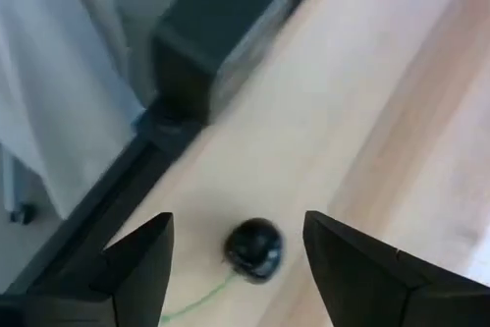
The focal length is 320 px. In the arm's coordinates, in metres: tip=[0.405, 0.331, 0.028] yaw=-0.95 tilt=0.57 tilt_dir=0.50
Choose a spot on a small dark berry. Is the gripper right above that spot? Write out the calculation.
Small dark berry: at (255, 249)
Where the gripper would land: (233, 232)
Offset right in the image ≈ 0.008 m
Offset up in the image ≈ -0.007 m
Image right, in the arm's axes = (cos(yaw), sin(yaw)) = (cos(-0.95), sin(-0.95)) = (0.582, -0.813)
Image up, in the arm's axes = (-sin(yaw), cos(yaw)) = (0.813, 0.582)
Move = offset right × image right + offset up × image up = 0.008 × (0.582, -0.813) + (-0.007) × (0.813, 0.582) = (-0.001, -0.011) m
New position = tip + move = (0.405, 0.331) + (-0.001, -0.011) = (0.404, 0.320) m
Distance to move = √((-0.001)² + (-0.011)²) = 0.011 m
Lined up (within 0.02 m)? 0.011 < 0.02, so yes
